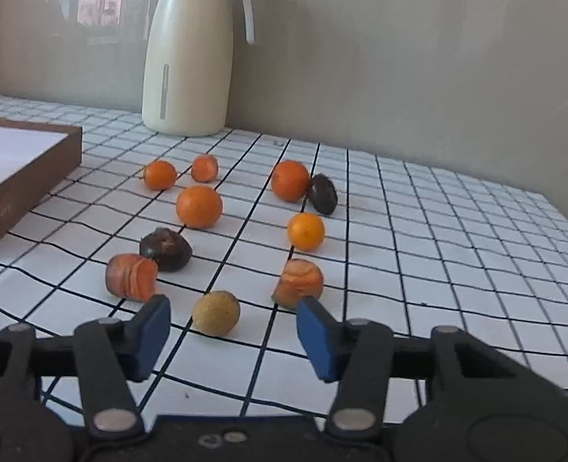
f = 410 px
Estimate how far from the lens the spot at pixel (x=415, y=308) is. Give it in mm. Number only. 300
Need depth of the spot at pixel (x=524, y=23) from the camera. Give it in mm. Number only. 542
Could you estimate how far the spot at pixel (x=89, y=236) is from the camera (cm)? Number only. 31.1
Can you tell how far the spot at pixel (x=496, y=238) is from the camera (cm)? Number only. 44.6
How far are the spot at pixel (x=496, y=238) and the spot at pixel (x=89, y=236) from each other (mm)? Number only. 441
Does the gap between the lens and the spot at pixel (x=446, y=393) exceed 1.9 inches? yep
